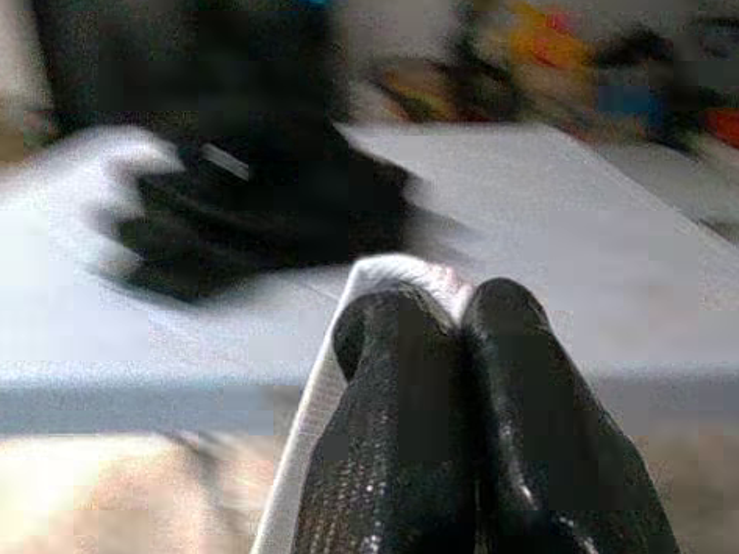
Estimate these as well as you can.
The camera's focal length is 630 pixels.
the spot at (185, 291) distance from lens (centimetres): 44.9
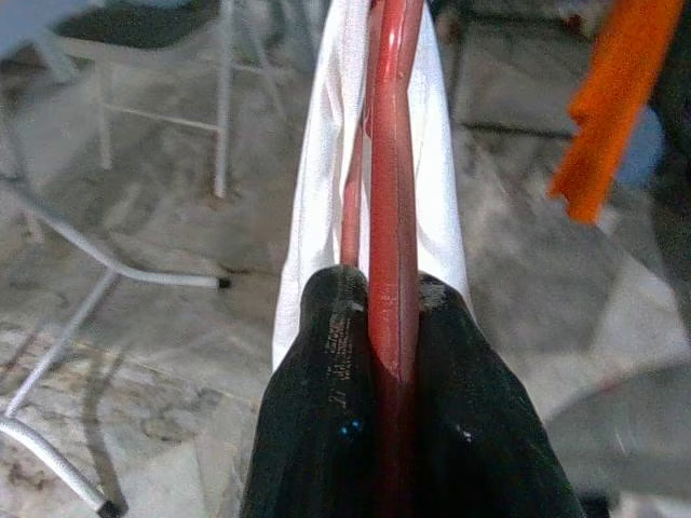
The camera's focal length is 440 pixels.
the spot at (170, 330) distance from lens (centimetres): 94.1
